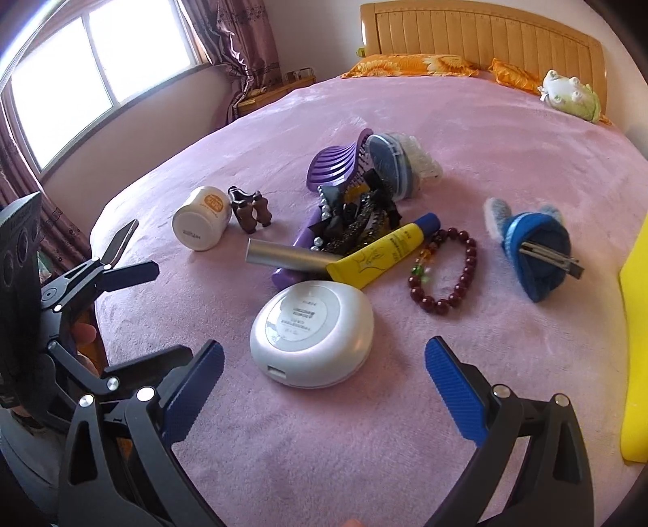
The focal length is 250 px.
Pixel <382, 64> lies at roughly 100.4cm from the camera.
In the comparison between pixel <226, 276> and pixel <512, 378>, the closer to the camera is pixel <512, 378>.
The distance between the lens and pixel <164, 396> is 6.3cm.
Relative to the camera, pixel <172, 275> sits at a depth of 22.7cm.
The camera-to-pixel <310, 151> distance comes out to 38.7cm.
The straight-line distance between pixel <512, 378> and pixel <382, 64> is 152.2cm.
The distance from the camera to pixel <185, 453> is 10.9cm.
